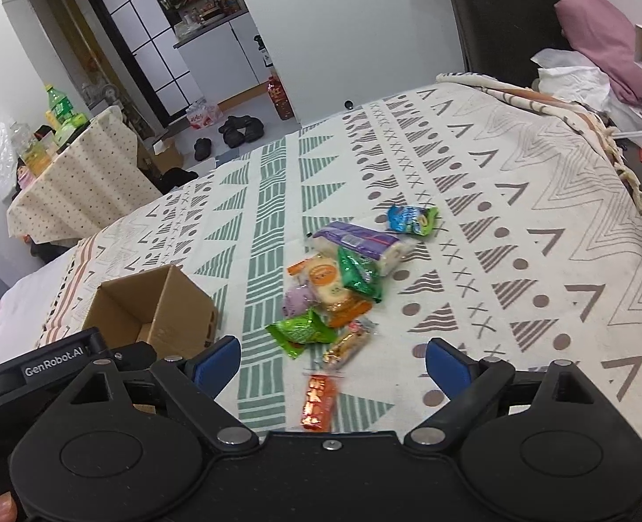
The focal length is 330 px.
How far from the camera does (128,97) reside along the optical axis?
102.15 inches

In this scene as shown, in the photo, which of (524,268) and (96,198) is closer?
(524,268)

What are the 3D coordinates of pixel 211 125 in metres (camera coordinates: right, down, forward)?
(-0.866, -1.064, 2.340)

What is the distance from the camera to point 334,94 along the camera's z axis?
1467 millimetres

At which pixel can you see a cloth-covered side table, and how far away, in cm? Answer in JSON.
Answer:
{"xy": [80, 178], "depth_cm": 78.9}

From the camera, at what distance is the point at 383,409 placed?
0.248 m

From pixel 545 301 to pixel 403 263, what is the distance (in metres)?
0.154

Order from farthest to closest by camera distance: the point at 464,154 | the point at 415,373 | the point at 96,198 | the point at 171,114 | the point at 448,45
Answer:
the point at 171,114
the point at 448,45
the point at 96,198
the point at 464,154
the point at 415,373

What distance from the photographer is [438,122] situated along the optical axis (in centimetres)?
47.9

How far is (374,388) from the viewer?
0.264 meters

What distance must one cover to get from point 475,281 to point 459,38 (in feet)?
5.036

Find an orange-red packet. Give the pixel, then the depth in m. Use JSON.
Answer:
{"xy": [319, 401], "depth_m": 0.260}

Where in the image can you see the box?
(155, 306)

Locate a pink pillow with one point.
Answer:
(597, 28)

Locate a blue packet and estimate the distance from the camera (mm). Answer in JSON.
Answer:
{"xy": [411, 220], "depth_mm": 354}

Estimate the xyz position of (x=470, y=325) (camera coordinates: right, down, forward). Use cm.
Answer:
(13.1, 5.7, 26.5)

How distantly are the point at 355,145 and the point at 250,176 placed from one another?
21.0 cm

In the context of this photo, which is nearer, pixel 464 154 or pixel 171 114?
pixel 464 154

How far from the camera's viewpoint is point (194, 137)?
7.618ft

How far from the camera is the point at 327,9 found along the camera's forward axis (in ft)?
3.736

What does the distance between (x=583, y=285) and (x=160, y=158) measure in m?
2.246

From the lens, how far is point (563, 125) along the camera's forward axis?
1.041 ft
